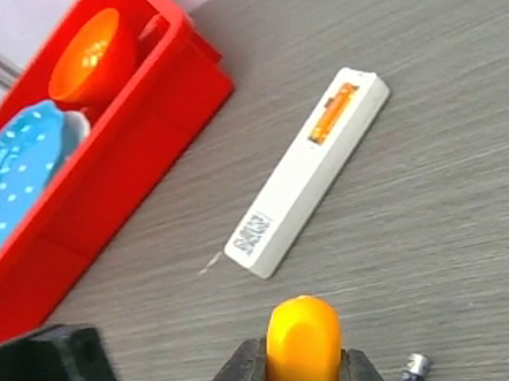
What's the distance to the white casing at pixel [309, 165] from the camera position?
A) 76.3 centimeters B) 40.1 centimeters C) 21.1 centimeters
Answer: B
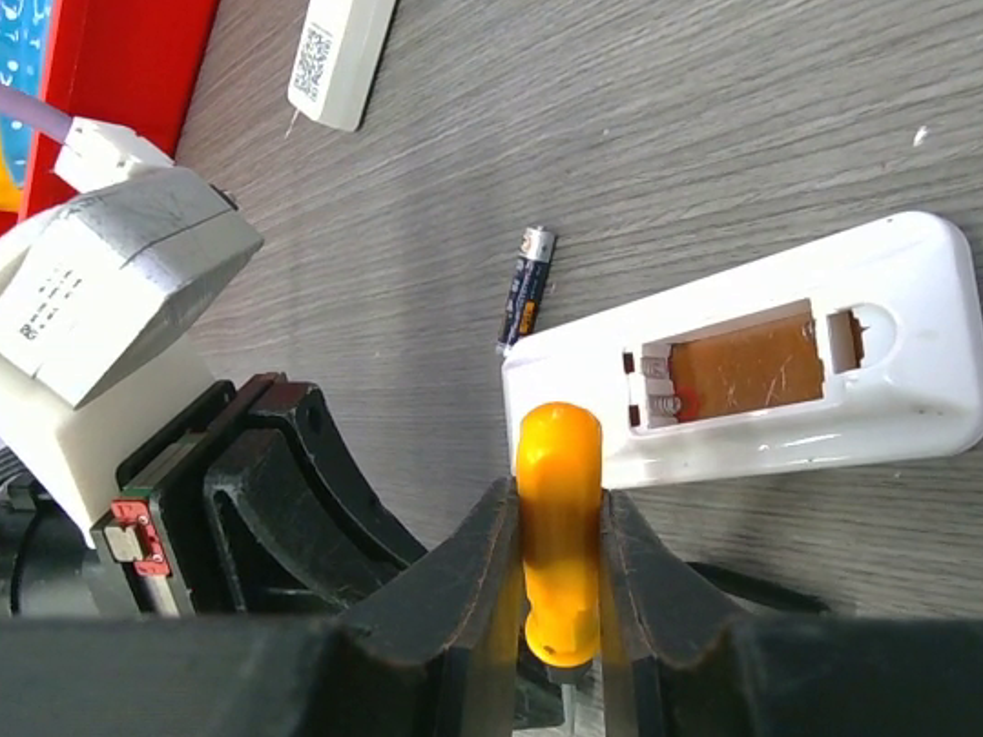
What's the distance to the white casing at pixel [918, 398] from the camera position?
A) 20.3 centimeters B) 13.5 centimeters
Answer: B
